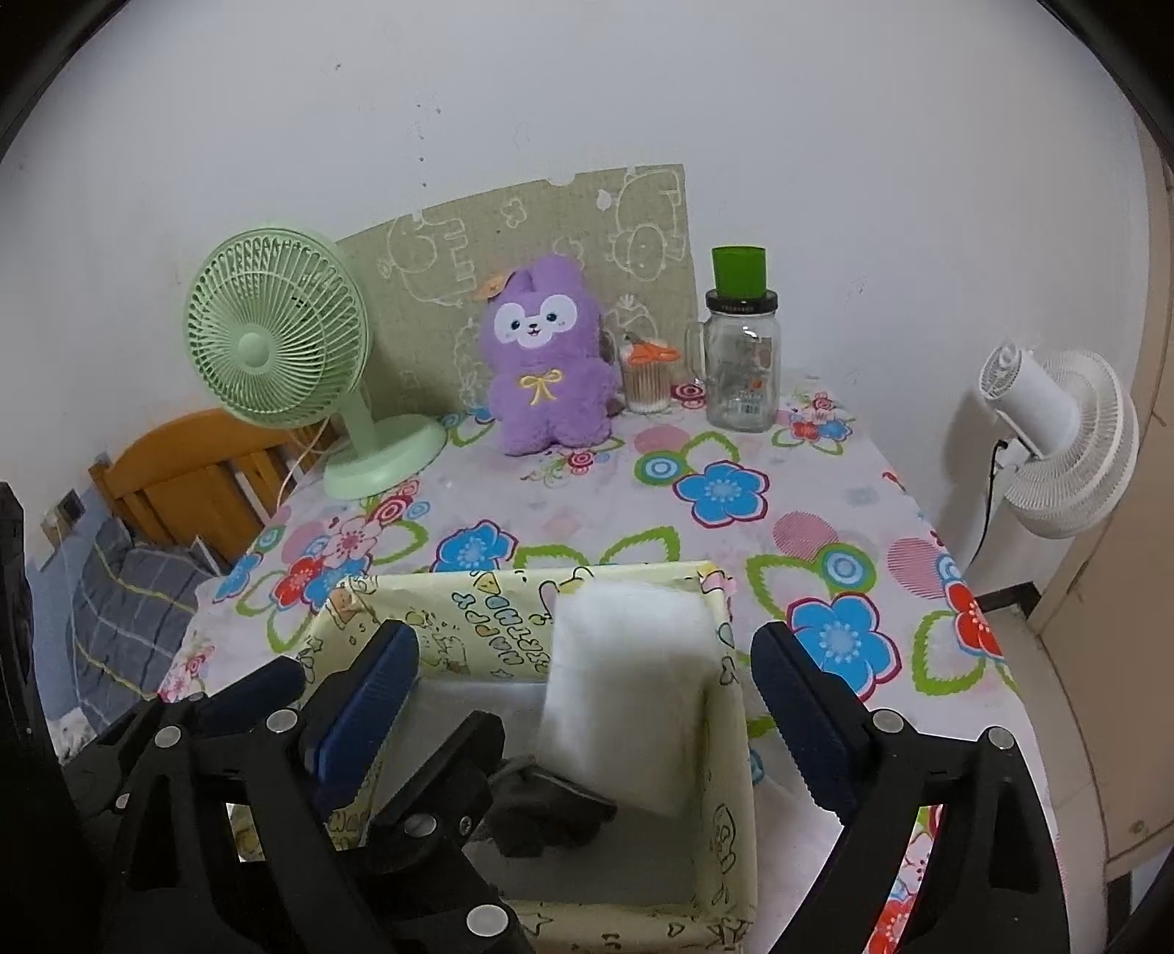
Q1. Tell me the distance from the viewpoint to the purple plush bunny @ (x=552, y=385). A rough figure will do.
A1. 45 cm

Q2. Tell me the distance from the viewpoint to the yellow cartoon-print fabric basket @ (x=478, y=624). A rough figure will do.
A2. 22 cm

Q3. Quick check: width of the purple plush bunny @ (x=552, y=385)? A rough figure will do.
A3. 12 cm

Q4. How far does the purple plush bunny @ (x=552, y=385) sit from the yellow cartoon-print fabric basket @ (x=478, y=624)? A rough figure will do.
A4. 30 cm

